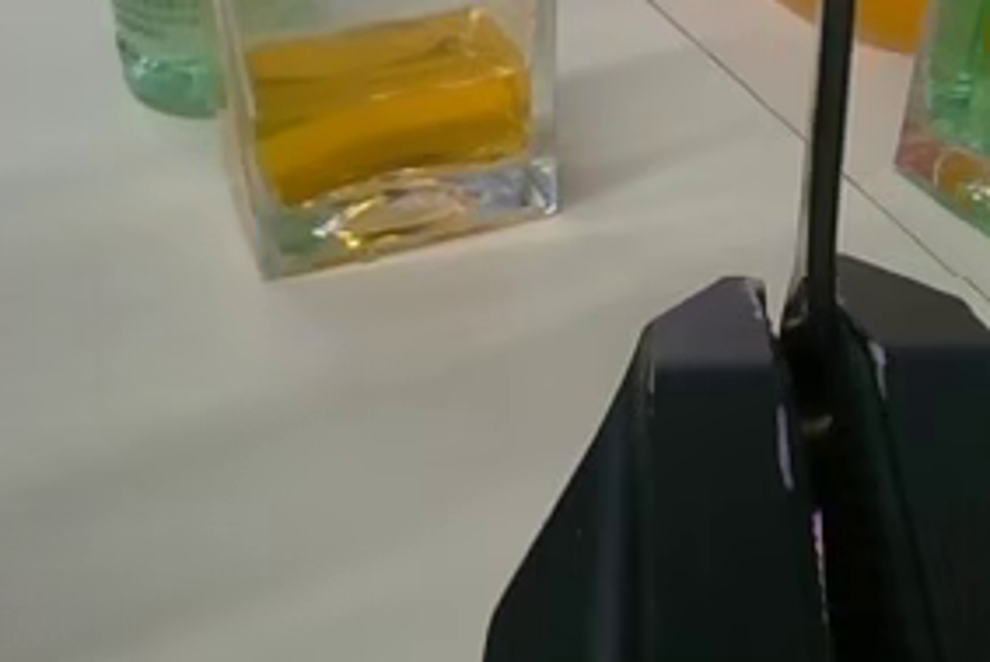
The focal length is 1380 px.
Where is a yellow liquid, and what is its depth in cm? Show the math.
Location: (362, 106)
Opposite edges: (255, 128), (528, 81)
Span in pixels = sqrt((528 - 255)**2 + (128 - 81)**2) = 277 px
Physical span ~ 7.5 cm
Distance = focal length * physical span / span in pixels = 1380 * 7.5 / 277 = 37.4 cm
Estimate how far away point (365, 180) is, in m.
0.383
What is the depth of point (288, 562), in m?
0.300
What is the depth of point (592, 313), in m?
0.380
